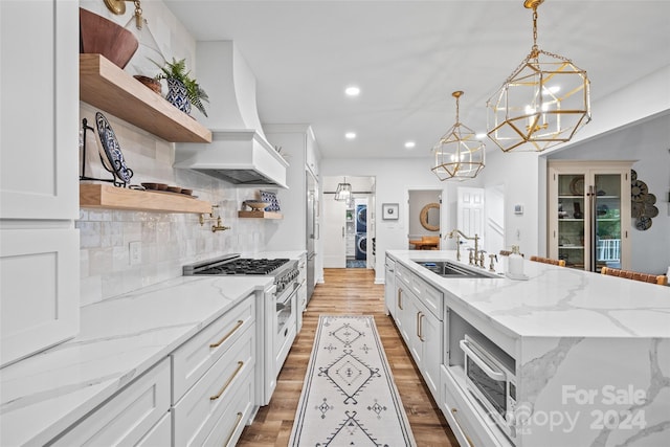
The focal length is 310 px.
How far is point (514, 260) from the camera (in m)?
2.095
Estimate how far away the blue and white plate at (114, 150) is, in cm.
133.2
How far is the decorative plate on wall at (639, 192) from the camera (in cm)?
485.9
